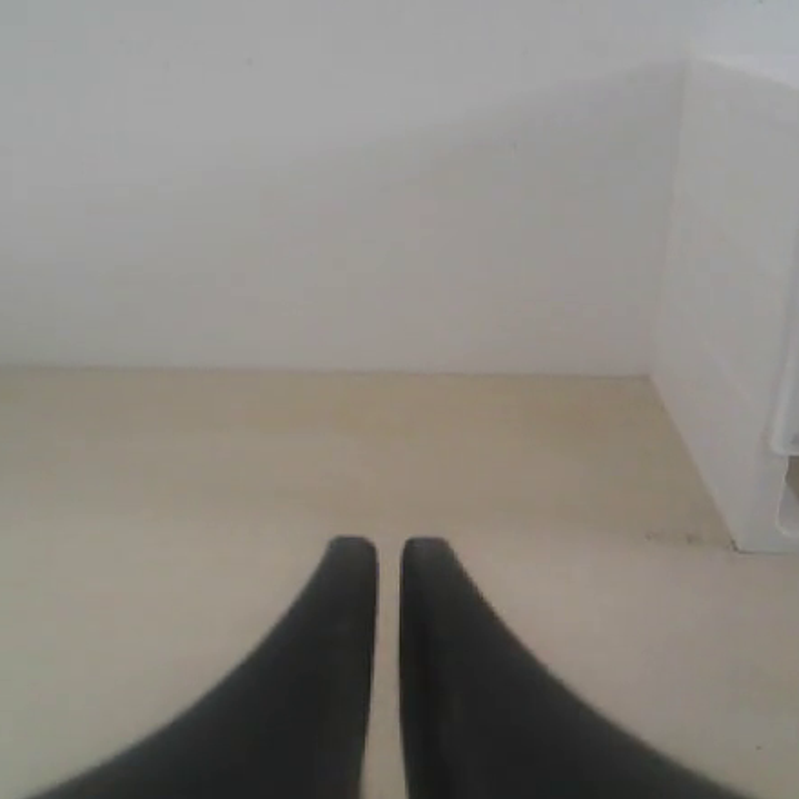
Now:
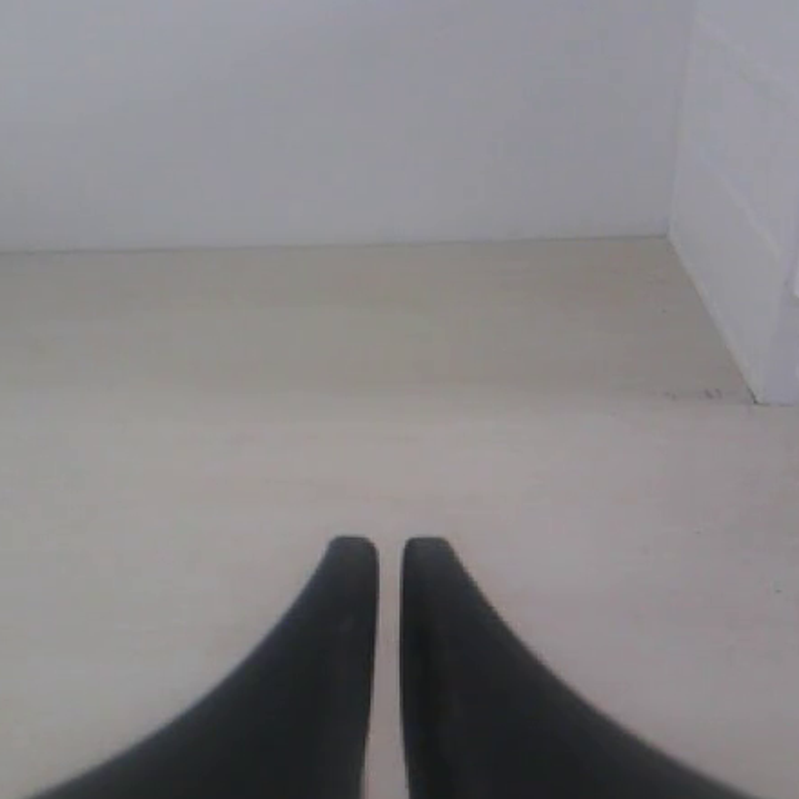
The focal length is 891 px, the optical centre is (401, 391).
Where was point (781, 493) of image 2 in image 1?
[761, 644]
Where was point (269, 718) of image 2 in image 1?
on the gripper
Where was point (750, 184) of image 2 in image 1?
[728, 340]
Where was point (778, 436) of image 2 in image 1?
[757, 585]
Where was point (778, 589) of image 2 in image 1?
[758, 744]
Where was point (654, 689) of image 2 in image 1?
out of view
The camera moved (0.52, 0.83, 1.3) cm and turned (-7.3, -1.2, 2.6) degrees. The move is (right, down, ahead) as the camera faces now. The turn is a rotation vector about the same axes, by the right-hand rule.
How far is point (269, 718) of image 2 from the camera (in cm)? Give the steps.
Same point in image 1: it moves with the camera, so can't triangulate
Estimated depth ~ 7.2 cm
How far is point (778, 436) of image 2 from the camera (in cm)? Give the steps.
Same point in image 1: (757, 585)
Lens distortion: small
Without the rotation = (757, 585) rotated by (7.3, 1.2, -2.6) degrees = (778, 453)
Parallax in y = 453 - 436 = 17 px
Pixels from centre = 453 - 391 = 62 px
Depth = (focal length * move down - pixels from centre * move ahead) / parallax = (891 * 0.83 - 62 * 1.3) / 17 = (739.53 - 80.6) / 17 = 658.93 / 17 = 38.8 cm
